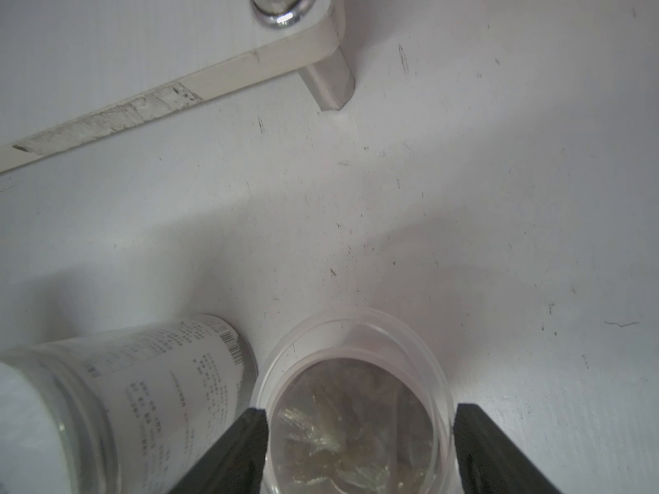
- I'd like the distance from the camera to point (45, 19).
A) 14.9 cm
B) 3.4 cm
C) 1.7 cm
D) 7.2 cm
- A) 14.9 cm
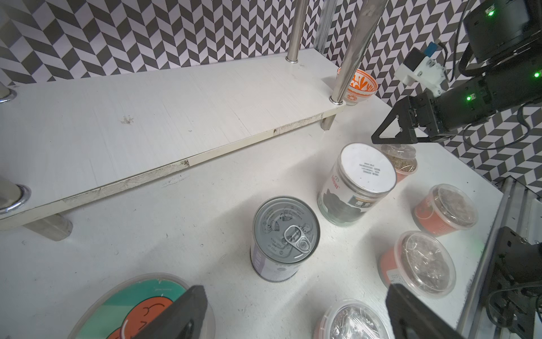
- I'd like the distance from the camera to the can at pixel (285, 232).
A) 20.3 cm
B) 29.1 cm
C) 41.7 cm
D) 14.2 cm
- A) 20.3 cm
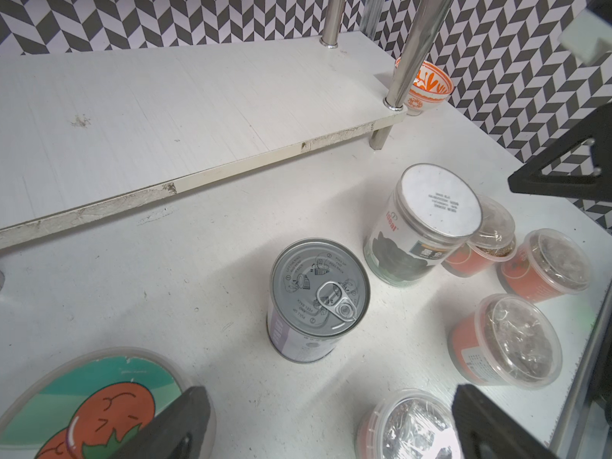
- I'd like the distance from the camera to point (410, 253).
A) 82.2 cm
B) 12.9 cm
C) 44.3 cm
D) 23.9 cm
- D) 23.9 cm
